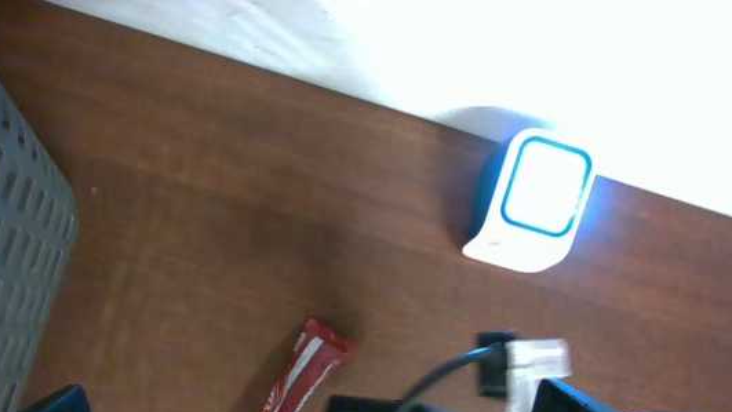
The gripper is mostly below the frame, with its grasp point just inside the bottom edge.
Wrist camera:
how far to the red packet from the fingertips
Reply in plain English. approx 0.352 m
